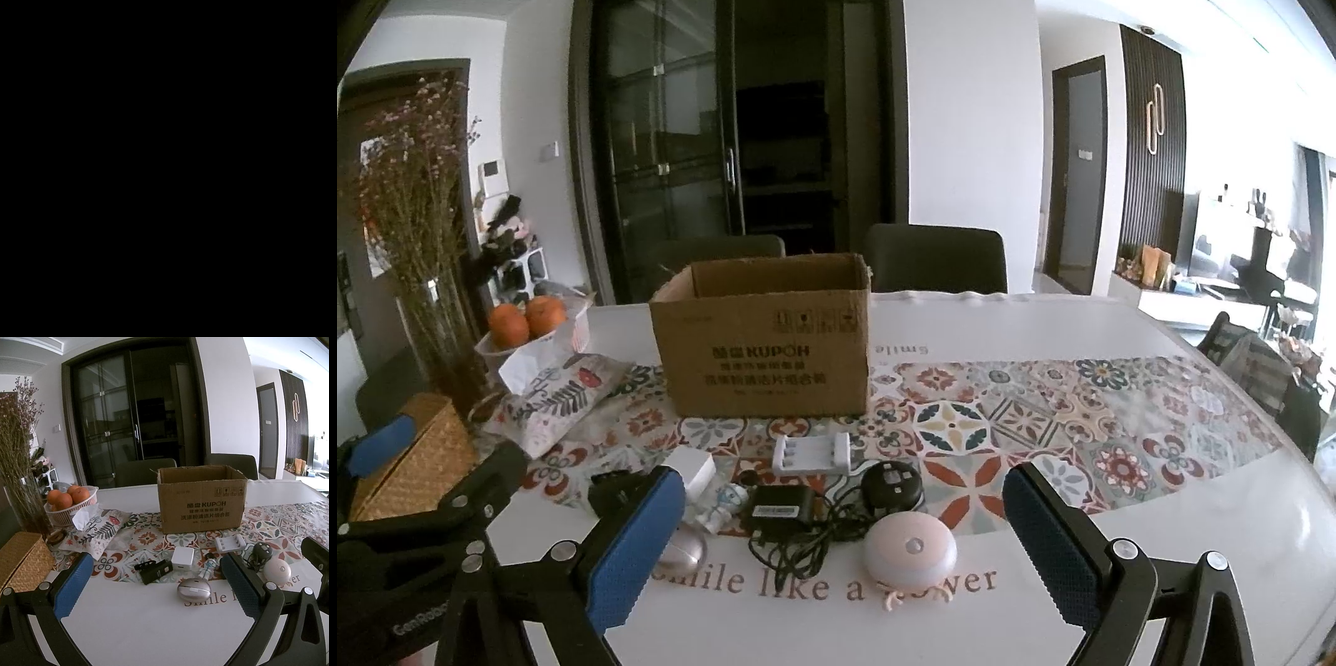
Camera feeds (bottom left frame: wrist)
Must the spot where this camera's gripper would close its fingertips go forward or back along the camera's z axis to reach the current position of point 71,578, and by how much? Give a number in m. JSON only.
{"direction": "back", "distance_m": 0.058}

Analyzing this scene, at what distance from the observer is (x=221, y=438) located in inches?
56.18

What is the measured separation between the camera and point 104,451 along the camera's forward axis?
5.379 feet

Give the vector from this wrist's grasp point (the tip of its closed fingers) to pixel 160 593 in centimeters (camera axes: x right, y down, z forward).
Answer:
(0.1, 13.5, 13.4)

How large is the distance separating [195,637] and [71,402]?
6.946 feet

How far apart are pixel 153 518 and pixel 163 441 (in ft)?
4.474

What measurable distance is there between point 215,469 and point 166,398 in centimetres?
142.6

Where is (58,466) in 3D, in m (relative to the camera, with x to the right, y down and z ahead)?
(-1.316, -0.462, 1.589)

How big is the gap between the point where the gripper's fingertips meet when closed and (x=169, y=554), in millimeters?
246

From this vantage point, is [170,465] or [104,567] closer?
[104,567]

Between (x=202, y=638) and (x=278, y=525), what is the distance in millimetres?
409

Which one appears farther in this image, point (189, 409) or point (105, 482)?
point (105, 482)

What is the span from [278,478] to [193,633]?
10.712 feet

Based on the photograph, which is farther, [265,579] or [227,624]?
[265,579]

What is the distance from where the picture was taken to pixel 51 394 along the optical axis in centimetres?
117.3

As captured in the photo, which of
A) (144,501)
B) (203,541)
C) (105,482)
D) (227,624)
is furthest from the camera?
(105,482)

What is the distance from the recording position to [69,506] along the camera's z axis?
1.589 ft

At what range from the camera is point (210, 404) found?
1.273 metres

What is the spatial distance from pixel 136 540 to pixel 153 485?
1.385ft

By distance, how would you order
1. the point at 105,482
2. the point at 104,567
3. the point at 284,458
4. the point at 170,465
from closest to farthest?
the point at 104,567 < the point at 170,465 < the point at 105,482 < the point at 284,458

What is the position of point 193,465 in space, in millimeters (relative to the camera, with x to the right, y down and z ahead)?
(347, -427, 1789)

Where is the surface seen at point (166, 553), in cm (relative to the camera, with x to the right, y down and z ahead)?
(0.6, 12.6, 36.1)

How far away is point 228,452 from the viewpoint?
1.490 m

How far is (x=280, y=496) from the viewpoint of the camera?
569mm

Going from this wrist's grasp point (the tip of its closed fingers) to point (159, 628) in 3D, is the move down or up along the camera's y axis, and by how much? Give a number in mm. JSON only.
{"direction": "down", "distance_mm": 169}

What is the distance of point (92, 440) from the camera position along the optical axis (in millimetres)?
1579

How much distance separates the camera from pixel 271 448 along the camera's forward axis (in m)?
2.880
